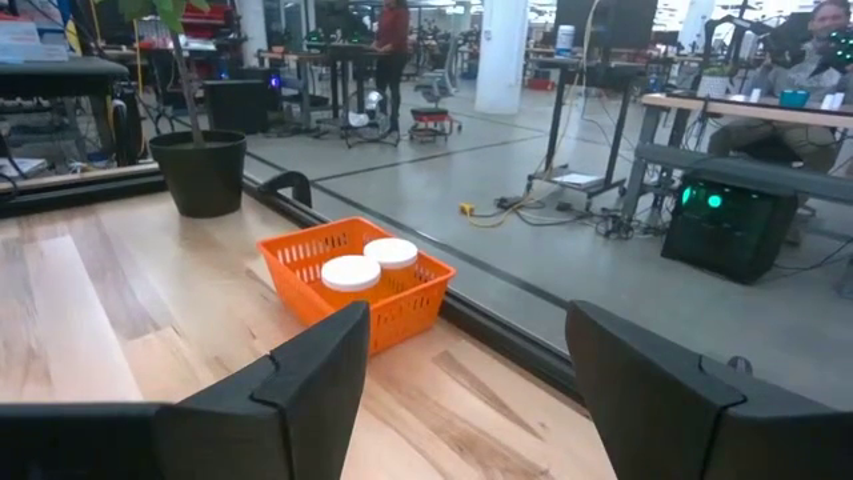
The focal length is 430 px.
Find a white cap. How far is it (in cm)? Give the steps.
Position in the image: (351, 272)
Opposite edges: (321, 273), (380, 273)
Size in pixels = 380 − 321 = 59 px
Physical size ≈ 4.4 cm
Distance = focal length × physical size / size in pixels = 430 × 4.4 / 59 = 32.1 cm
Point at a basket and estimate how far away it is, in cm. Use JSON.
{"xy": [407, 299], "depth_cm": 33.3}
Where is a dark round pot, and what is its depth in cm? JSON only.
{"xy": [203, 171], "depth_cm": 54.5}
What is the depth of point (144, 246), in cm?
50.2
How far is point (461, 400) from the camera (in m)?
0.311
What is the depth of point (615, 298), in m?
2.031
